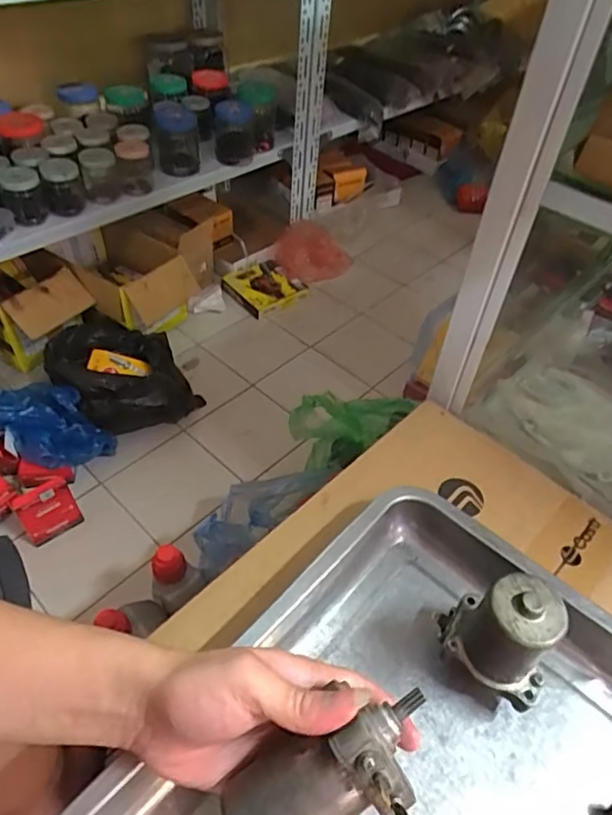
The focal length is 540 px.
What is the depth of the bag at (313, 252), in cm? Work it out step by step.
Opposite edges: (286, 228), (334, 278)
True size ≈ 20.5 cm
Size in pixels = √((334 - 286)² + (278 - 228)²) = 69 px
Distance from the camera = focal length · true size / size in pixels = 540 · 20.5 / 69 = 160.4 cm
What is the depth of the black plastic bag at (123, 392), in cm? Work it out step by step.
Opposite edges: (88, 317), (152, 427)
True size ≈ 27.3 cm
Size in pixels = √((152 - 88)² + (427 - 317)²) = 127 px
Distance from the camera = focal length · true size / size in pixels = 540 · 27.3 / 127 = 116.1 cm
